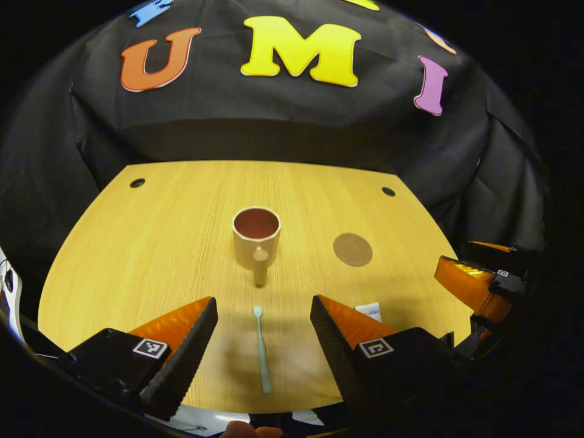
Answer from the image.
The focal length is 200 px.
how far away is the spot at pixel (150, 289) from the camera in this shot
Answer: about 22.0 cm
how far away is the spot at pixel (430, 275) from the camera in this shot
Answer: about 33.6 cm
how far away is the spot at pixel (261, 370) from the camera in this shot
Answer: about 17.7 cm
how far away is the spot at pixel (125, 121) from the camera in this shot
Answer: about 34.4 cm
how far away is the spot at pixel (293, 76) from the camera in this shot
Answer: about 37.1 cm
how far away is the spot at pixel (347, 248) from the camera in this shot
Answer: about 35.7 cm
